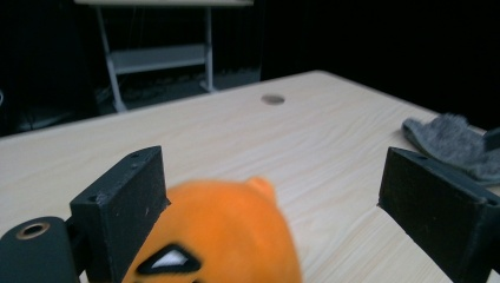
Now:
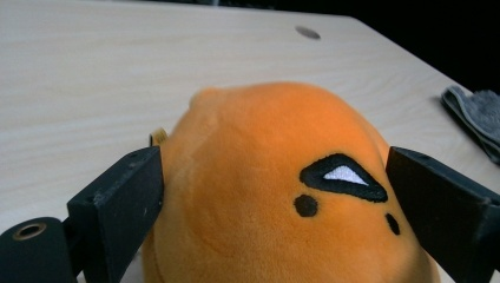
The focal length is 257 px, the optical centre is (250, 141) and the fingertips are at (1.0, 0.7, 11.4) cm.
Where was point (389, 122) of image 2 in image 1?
[349, 168]
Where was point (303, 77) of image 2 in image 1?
[266, 144]
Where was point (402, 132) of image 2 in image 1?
[362, 175]
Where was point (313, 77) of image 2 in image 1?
[275, 142]
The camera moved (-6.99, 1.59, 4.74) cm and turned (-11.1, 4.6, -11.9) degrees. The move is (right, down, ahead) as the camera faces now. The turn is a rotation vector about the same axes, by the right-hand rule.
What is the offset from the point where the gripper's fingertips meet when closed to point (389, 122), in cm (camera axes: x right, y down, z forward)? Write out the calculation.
In image 1: (349, 168)
Lens distortion: small
Corrected for the turn = (349, 168) rotated by (11.1, -4.6, 11.9) degrees = (323, 135)
Disparity in x = 323 - 389 = -66 px
Pixels from centre = 323 - 250 = 73 px
Depth = (focal length · move right - pixels from centre · move ahead) / disparity = (257 · (-6.99) - 73 · 4.74) / (-66) = (-1796.43 - 346.02) / (-66) = -2142.45 / (-66) = 32.5 cm
Right of the camera ≈ 17.8 cm
Down from the camera ≈ -2.5 cm
From the fingertips = (right, down, depth) - fingertips = (17.8, -2.5, 32.5) - (1.0, 0.7, 11.4) = (16.8, -3.2, 21.1) cm
Is that point where the fingertips would close? no
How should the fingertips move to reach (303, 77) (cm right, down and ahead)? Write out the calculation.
In image 1: (266, 144)
Lens distortion: small
Corrected for the turn = (266, 144) rotated by (11.1, -4.6, 11.9) degrees = (250, 95)
Disparity in x = 250 - 303 = -53 px
Pixels from centre = 250 - 250 = 0 px
Depth = (focal length · move right - pixels from centre · move ahead) / disparity = (257 · (-6.99) - 0 · 4.74) / (-53) = (-1796.43 - 0) / (-53) = -1796.43 / (-53) = 33.9 cm
Right of the camera ≈ 7.1 cm
Down from the camera ≈ -8.6 cm
From the fingertips = (right, down, depth) - fingertips = (7.1, -8.6, 33.9) - (1.0, 0.7, 11.4) = (6.1, -9.3, 22.5) cm
Is that point where the fingertips would close? no
